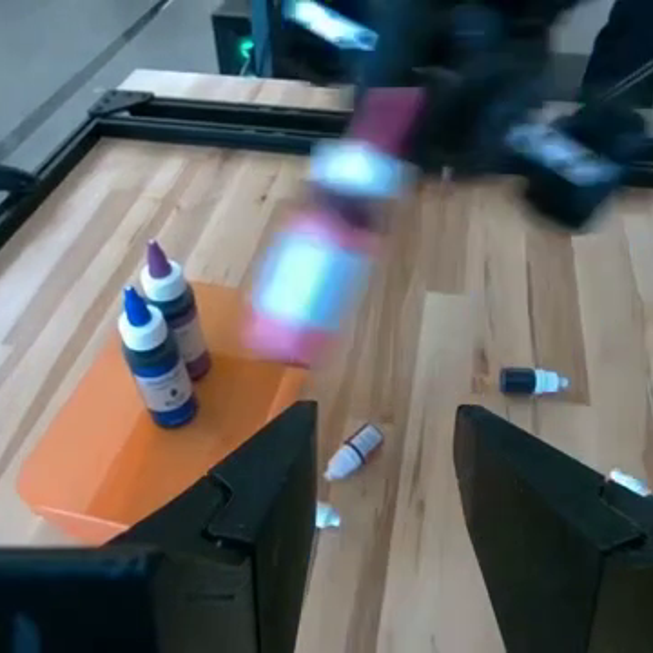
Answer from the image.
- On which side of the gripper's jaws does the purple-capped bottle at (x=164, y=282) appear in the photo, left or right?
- Left.
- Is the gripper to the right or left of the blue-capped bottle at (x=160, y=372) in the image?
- Right.
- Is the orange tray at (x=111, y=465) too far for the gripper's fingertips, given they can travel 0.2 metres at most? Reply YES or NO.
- YES.
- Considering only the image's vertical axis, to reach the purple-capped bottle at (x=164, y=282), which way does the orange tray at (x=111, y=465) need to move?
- Up.
